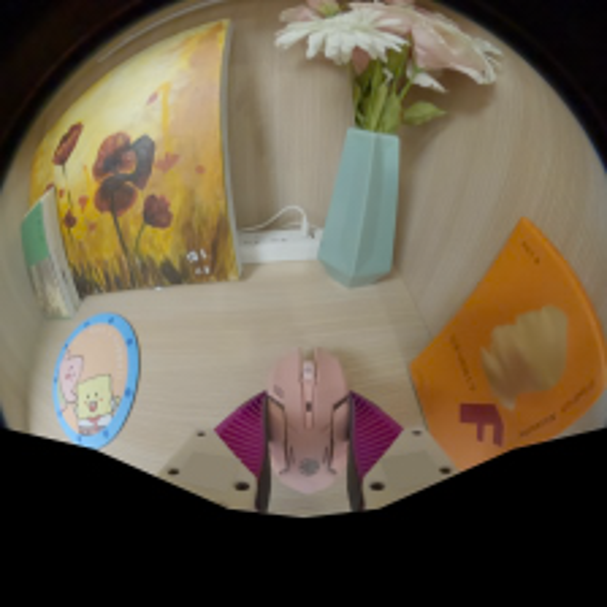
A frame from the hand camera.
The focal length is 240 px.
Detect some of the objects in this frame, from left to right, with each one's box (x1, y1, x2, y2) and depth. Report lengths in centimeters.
- white power strip: [238, 228, 322, 263], 32.9 cm
- teal vase: [317, 127, 401, 287], 24.8 cm

